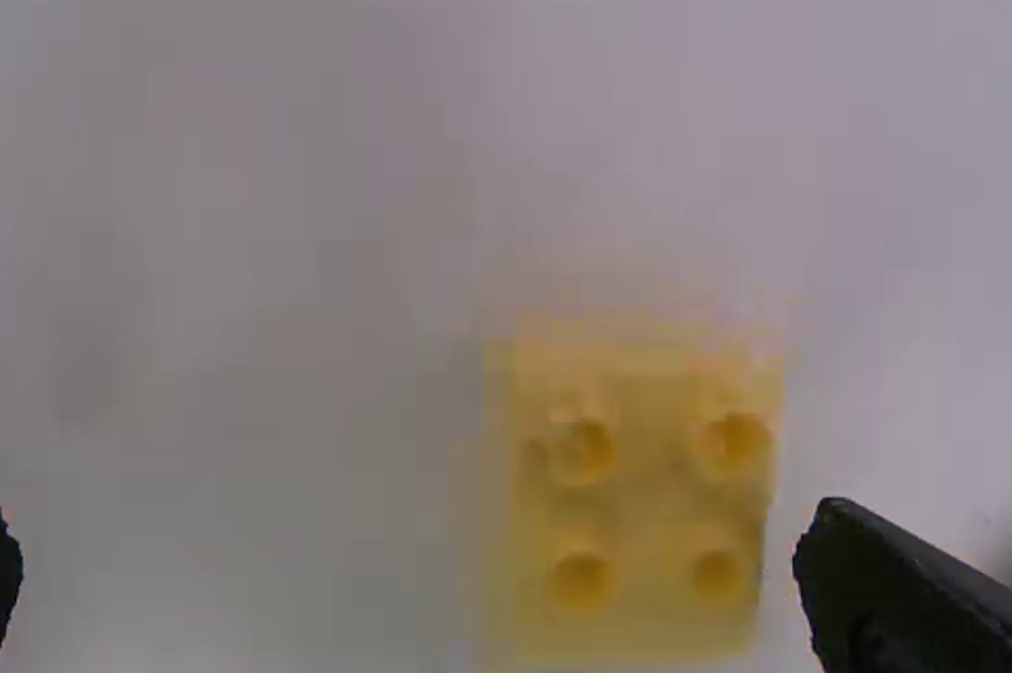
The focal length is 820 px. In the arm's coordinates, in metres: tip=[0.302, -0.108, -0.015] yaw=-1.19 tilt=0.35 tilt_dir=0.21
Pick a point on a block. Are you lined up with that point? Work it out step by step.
Block: at (630, 446)
Going straight down, the gripper lands at: (395, 474)
Error right in the picture ≈ 0.026 m
Error up in the picture ≈ 0.011 m
Picture right, in the arm's axes = (cos(yaw), sin(yaw)) = (cos(-1.19), sin(-1.19)) = (0.372, -0.928)
Picture up, in the arm's axes = (-sin(yaw), cos(yaw)) = (0.928, 0.372)
Move = error right × picture right + error up × picture up = 0.026 × (0.372, -0.928) + 0.011 × (0.928, 0.372) = (0.020, -0.020) m
Target = tip + move = (0.302, -0.108) + (0.020, -0.020) = (0.322, -0.128) m
Length of the move = √(0.020² + (-0.020)²) = 0.028 m
Lined up (within 0.02 m)? 0.028 ≥ 0.02, so no
